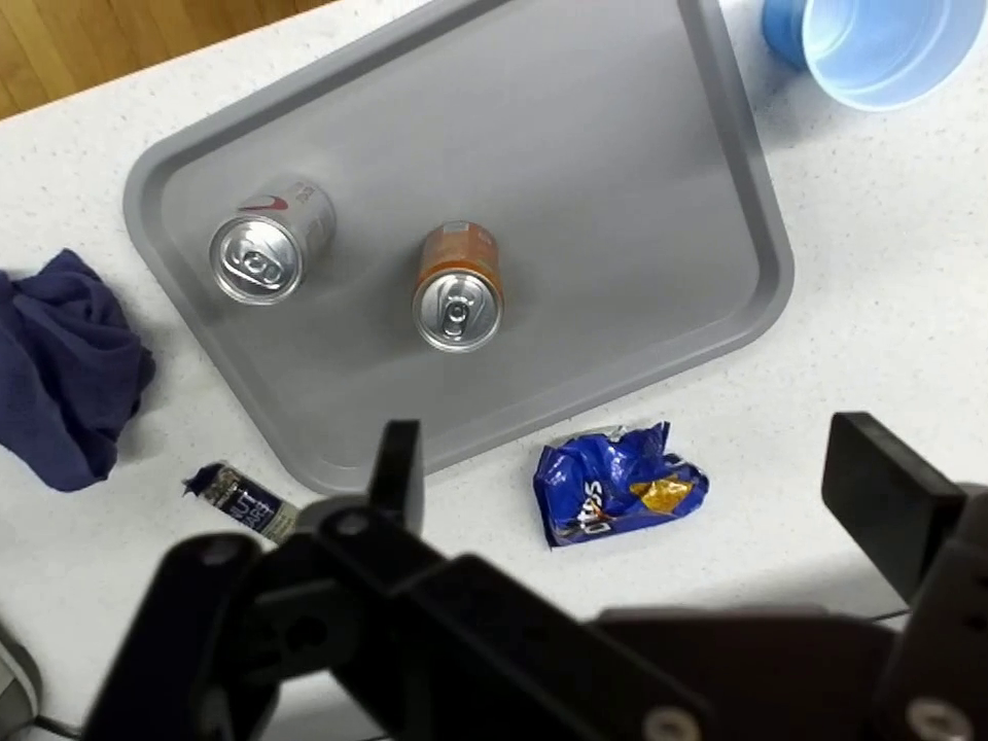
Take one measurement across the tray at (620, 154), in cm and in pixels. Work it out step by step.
True span ≈ 41.7 cm
Edge pixels: (192, 334), (748, 109)
Apparent span = √((748 − 192)² + (334 − 109)²) = 600 px
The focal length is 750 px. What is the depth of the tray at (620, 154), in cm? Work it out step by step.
Distance = focal length × true span ÷ apparent span = 750 × 41.7 ÷ 600 = 52.1 cm
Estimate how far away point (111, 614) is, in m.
0.68
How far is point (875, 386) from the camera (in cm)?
59.6
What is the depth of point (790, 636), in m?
0.09
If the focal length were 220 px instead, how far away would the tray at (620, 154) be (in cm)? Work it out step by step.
Distance = focal length × true span ÷ apparent span = 220 × 41.7 ÷ 600 = 15.3 cm
